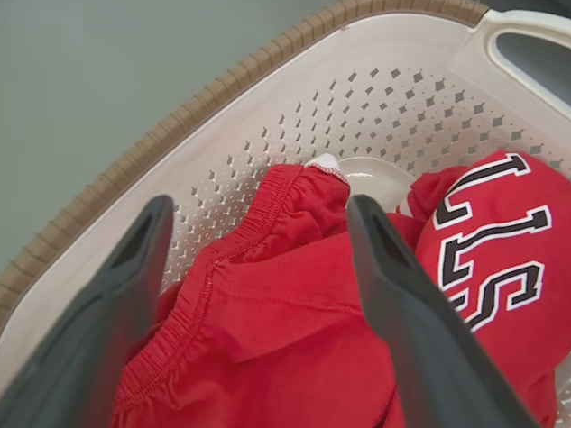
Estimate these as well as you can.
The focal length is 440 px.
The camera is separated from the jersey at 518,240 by 0.228 m.
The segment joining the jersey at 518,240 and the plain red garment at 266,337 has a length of 0.137 m.
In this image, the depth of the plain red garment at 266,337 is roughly 0.221 m.
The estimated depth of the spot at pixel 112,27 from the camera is 0.360 m.
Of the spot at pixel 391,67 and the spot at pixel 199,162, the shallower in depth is the spot at pixel 199,162.
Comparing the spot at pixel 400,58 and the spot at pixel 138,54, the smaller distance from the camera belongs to the spot at pixel 400,58.
